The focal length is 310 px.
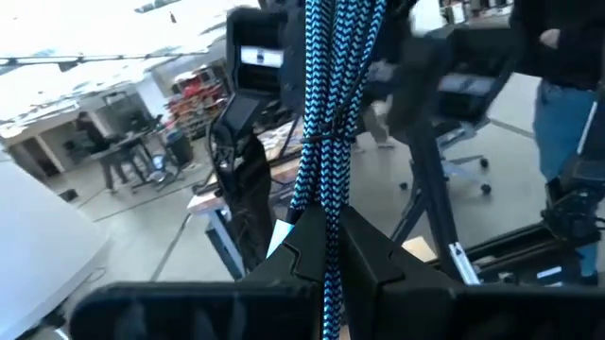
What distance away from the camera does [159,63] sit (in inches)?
205.46

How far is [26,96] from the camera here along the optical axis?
15.627 ft

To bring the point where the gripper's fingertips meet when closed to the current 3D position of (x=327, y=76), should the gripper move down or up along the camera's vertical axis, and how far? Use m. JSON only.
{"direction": "up", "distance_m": 0.053}

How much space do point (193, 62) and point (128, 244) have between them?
3.192 m

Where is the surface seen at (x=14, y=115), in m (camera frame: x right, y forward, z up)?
(-4.567, 4.770, 0.897)

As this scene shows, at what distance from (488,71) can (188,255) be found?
3.362 metres

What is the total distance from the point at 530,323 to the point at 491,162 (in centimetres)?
306.9

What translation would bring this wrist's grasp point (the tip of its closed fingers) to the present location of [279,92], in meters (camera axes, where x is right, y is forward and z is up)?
(-0.030, 0.128, 0.082)

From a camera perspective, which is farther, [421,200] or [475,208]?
[475,208]

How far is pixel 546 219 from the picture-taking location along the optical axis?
25.32 inches

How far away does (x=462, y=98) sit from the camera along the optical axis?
0.730 ft

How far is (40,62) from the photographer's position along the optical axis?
4.649 metres

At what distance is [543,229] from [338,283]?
0.744m

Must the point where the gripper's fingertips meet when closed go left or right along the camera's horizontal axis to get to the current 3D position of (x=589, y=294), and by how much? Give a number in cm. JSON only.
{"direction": "right", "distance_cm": 2.3}

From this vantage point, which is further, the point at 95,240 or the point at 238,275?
the point at 238,275

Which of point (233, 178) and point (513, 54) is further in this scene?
point (233, 178)

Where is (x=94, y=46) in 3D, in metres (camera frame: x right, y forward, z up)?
(-3.342, 4.801, 1.998)

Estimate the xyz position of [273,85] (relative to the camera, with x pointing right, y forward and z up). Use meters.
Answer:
(-0.025, 0.242, 0.069)

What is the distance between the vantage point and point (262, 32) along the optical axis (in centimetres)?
22.4

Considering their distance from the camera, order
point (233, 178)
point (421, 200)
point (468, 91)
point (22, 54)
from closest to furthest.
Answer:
point (468, 91), point (233, 178), point (421, 200), point (22, 54)

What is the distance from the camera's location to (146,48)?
4.988 meters

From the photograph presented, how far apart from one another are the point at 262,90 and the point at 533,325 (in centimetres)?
23.0

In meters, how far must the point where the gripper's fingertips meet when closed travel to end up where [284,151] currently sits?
1.817

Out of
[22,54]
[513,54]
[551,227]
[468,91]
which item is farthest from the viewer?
[22,54]

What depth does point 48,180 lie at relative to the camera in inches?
205.78

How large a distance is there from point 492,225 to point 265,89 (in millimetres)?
2235

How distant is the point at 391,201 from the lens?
2.655 m
